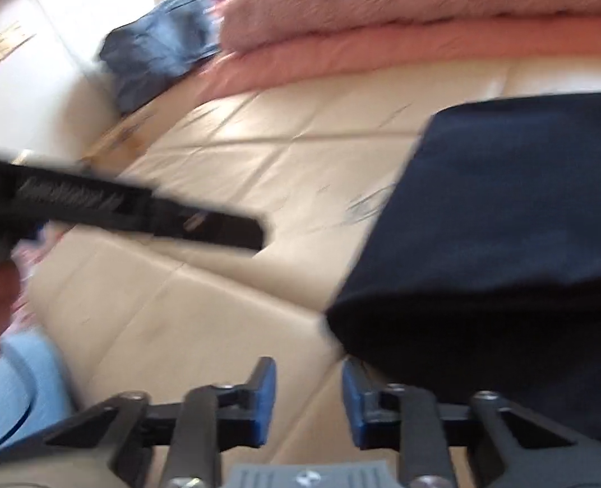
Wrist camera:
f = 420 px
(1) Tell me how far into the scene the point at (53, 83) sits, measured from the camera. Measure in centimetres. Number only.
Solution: 123.5
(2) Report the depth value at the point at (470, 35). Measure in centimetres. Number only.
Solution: 39.6
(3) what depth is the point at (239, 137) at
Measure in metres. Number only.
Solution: 0.495
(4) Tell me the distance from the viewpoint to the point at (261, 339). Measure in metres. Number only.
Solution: 0.239
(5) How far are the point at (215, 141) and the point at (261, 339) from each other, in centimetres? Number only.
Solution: 36.4
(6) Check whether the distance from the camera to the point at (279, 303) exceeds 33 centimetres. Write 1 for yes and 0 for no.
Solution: 0
